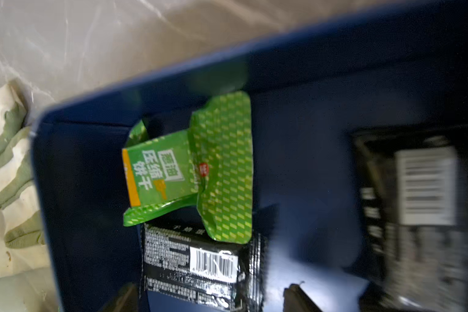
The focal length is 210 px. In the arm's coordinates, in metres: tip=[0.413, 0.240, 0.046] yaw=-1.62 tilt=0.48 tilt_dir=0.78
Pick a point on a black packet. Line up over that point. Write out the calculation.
Black packet: at (202, 271)
Spot straight below the gripper: (218, 271)
Error right in the picture ≈ -0.010 m
Error up in the picture ≈ -0.002 m
Picture right, in the arm's axes = (cos(yaw), sin(yaw)) = (cos(-1.62), sin(-1.62)) = (-0.049, -0.999)
Picture up, in the arm's axes = (-sin(yaw), cos(yaw)) = (0.999, -0.049)
Move = error right × picture right + error up × picture up = -0.010 × (-0.049, -0.999) + (-0.002) × (0.999, -0.049) = (-0.002, 0.010) m
Target = tip + move = (0.413, 0.240) + (-0.002, 0.010) = (0.411, 0.250) m
Length of the move = √((-0.002)² + 0.010²) = 0.010 m
Already lined up (within 0.02 m)? 0.010 < 0.02, so yes
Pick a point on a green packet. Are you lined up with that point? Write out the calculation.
Green packet: at (161, 180)
Spot straight below the gripper: (218, 271)
Error right in the picture ≈ -0.030 m
Error up in the picture ≈ 0.047 m
Picture right, in the arm's axes = (cos(yaw), sin(yaw)) = (cos(-1.62), sin(-1.62)) = (-0.049, -0.999)
Picture up, in the arm's axes = (-sin(yaw), cos(yaw)) = (0.999, -0.049)
Move = error right × picture right + error up × picture up = -0.030 × (-0.049, -0.999) + 0.047 × (0.999, -0.049) = (0.048, 0.028) m
Target = tip + move = (0.413, 0.240) + (0.048, 0.028) = (0.461, 0.268) m
Length of the move = √(0.048² + 0.028²) = 0.056 m
Lined up (within 0.02 m)? 0.056 ≥ 0.02, so no
